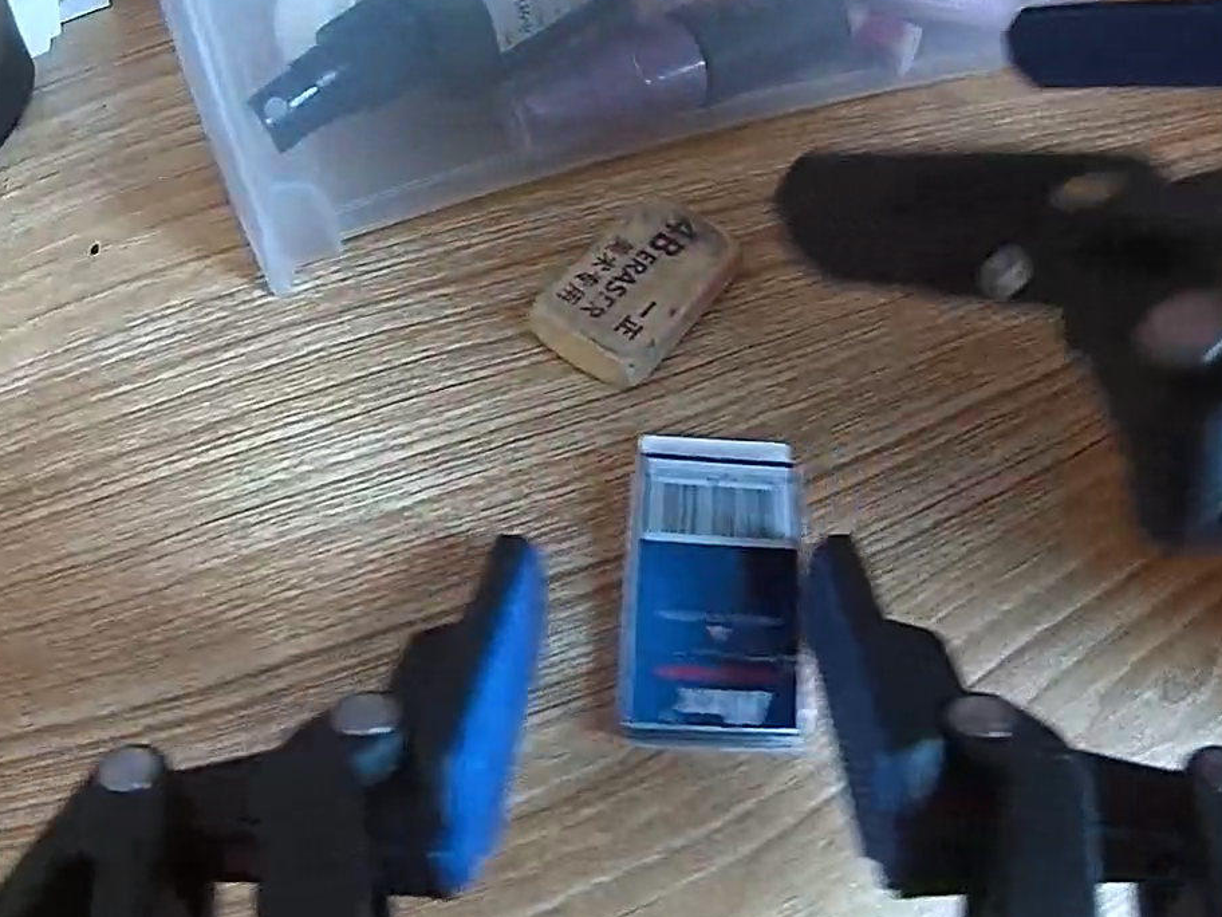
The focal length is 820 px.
Which side of the barcoded sleeve at x=714, y=595 is the inner side, facing the dark spray bottle at x=464, y=3, in the image, left or right?
=> left
Which way should the wrist shift in the image, right or left, to go from hovering above the dark spray bottle at x=464, y=3 to hovering above the barcoded sleeve at x=714, y=595?
=> right
